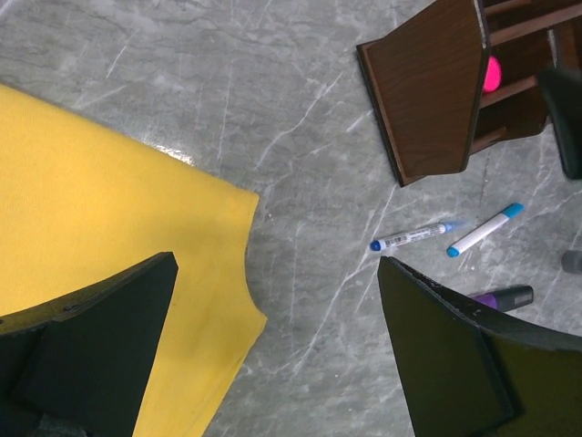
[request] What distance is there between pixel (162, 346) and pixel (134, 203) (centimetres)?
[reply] 11
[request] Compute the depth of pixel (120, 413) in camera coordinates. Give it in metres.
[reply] 0.10
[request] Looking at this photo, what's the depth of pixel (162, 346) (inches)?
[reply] 11
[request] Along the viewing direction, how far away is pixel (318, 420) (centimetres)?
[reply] 36
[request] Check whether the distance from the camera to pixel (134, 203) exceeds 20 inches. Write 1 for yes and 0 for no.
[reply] 0
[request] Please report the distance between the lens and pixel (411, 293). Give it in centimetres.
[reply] 11
